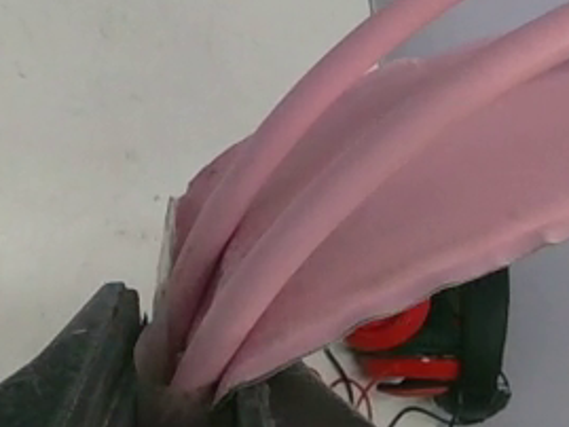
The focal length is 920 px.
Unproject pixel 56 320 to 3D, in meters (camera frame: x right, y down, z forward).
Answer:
(-0.145, 0.068, 0.573)

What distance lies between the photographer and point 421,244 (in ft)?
0.33

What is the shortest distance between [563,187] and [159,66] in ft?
1.94

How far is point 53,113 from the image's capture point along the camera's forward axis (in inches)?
23.27

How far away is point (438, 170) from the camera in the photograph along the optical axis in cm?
10.5

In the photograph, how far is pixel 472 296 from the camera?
2.497 ft

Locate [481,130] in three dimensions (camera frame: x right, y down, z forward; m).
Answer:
(0.022, -0.010, 0.106)

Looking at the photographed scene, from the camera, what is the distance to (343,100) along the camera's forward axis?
0.11m

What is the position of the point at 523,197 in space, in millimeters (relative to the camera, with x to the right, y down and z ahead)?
(26, -2, 101)

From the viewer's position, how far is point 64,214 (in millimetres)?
587

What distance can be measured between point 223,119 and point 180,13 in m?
0.09

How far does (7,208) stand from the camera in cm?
55.6

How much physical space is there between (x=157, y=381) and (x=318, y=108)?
0.126ft

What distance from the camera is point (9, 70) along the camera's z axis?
56.8 cm

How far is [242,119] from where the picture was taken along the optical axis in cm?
73.1

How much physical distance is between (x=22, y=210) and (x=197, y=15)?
0.753 feet
